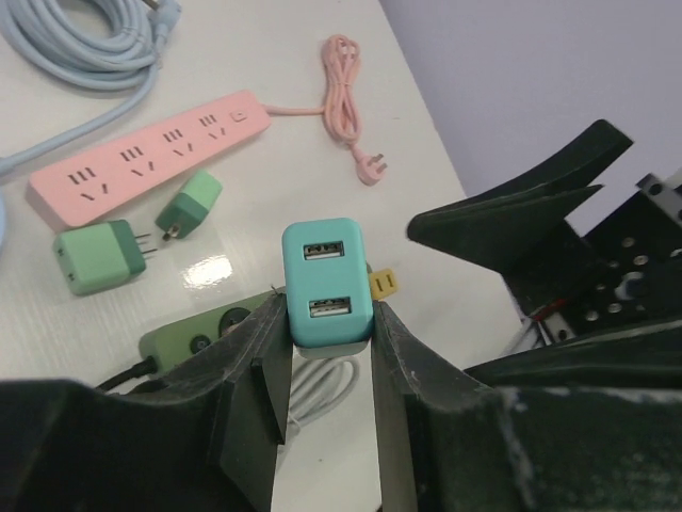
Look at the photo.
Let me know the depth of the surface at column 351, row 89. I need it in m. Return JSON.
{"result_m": 0.552}
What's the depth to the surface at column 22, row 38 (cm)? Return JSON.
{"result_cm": 29.4}
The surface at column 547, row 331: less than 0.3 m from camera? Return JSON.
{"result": true}
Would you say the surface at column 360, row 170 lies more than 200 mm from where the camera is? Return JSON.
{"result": true}
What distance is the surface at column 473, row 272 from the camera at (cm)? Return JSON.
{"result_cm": 68.7}
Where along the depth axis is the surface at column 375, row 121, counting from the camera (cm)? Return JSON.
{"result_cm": 62.3}
